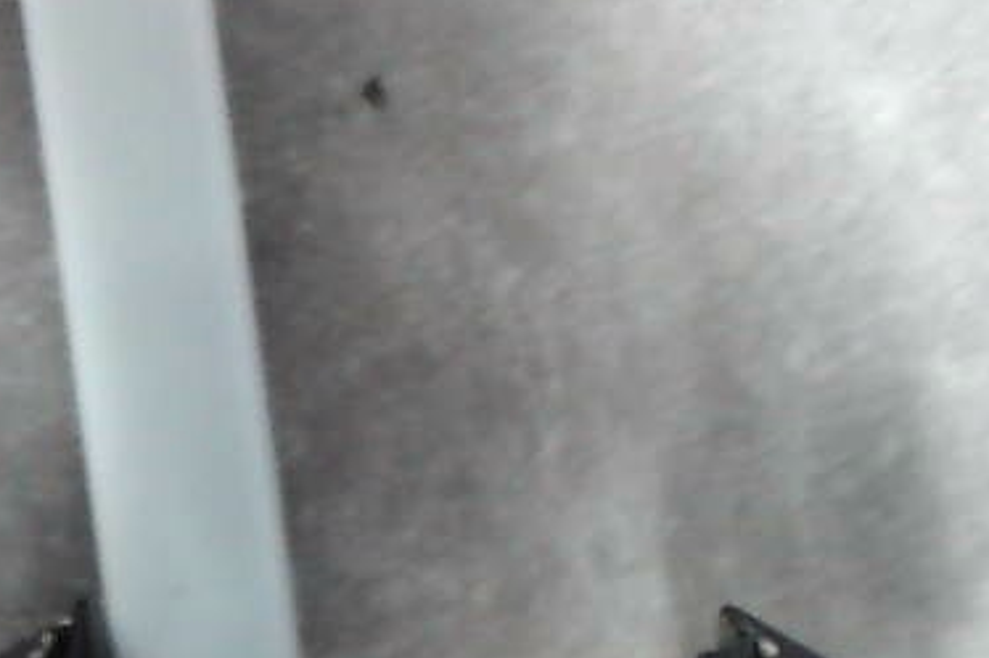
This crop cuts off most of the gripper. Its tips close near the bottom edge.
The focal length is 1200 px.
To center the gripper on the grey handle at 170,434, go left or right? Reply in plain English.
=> Pretty sure it's left.
